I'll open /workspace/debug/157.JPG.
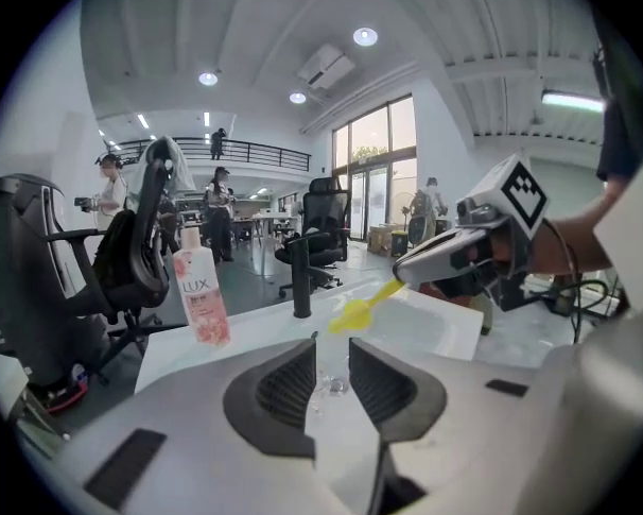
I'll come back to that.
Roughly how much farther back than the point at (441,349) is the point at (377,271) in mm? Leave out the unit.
2154
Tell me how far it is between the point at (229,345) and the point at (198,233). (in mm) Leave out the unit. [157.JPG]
211
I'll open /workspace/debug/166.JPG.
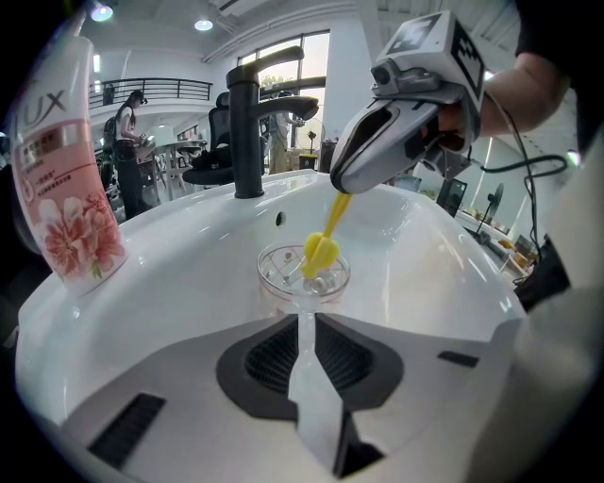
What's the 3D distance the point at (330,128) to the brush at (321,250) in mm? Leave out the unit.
3827
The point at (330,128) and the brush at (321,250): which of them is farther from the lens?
point at (330,128)
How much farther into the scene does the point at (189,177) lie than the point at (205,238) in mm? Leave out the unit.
634
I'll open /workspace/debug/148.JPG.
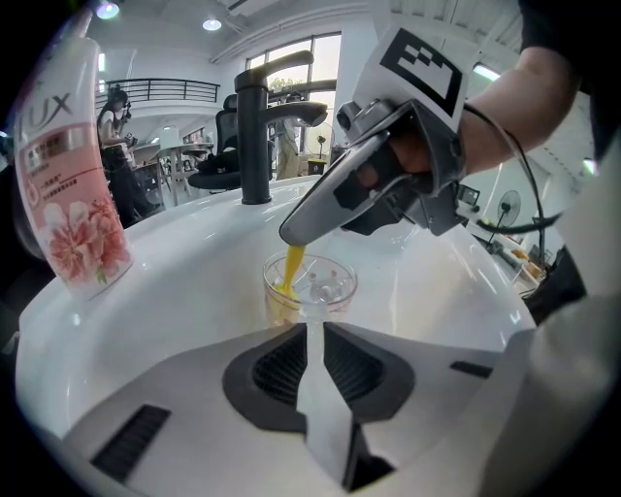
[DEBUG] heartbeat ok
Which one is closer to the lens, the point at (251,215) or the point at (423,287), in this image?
point at (251,215)
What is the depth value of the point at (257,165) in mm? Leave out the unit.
172
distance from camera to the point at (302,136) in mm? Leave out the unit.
3443
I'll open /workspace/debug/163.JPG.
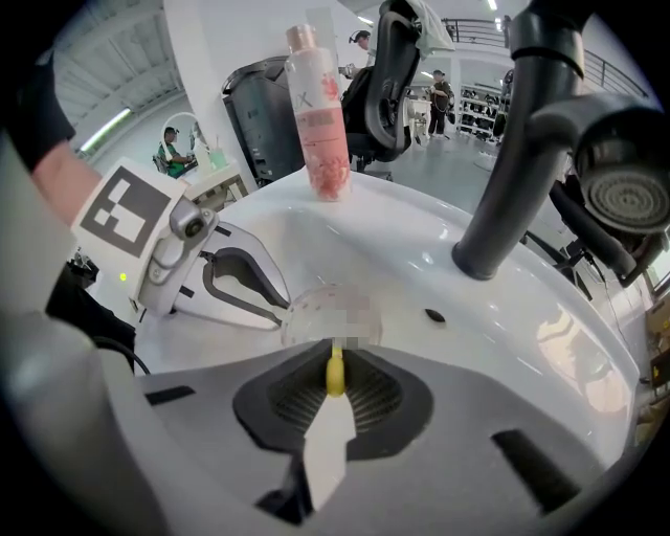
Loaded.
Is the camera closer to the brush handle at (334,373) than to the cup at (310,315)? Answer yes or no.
yes
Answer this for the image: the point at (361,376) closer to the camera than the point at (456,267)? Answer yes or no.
yes
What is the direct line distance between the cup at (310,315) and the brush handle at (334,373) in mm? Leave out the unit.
74
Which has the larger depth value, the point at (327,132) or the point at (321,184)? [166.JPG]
point at (327,132)
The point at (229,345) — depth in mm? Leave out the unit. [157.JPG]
257
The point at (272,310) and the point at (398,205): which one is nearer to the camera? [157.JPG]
point at (272,310)
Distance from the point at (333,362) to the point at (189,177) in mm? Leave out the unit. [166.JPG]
1154
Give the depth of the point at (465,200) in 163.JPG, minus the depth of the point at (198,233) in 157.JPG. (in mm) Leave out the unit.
844
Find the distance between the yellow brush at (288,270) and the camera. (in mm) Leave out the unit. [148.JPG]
146
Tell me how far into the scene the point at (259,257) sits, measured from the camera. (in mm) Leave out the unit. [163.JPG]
152
